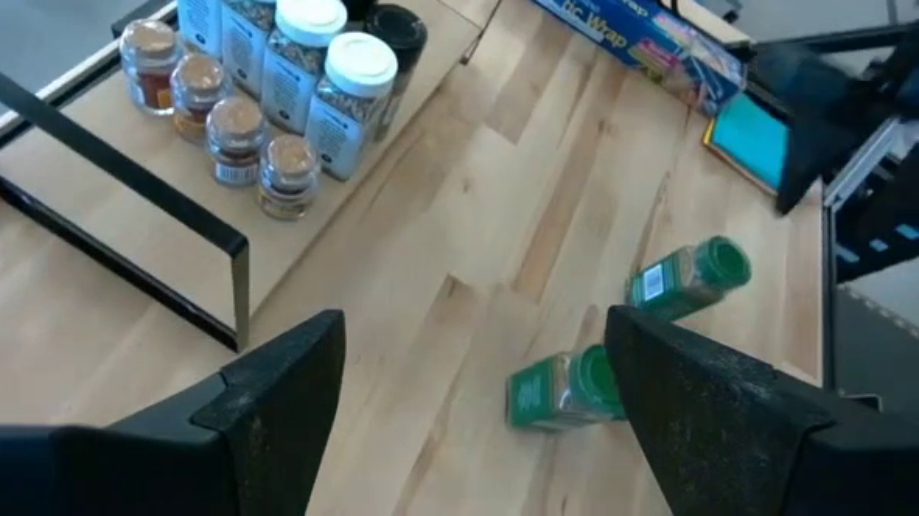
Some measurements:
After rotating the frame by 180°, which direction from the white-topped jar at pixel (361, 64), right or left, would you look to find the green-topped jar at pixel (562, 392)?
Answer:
Left
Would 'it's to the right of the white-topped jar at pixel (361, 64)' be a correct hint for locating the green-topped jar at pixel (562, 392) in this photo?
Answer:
Yes
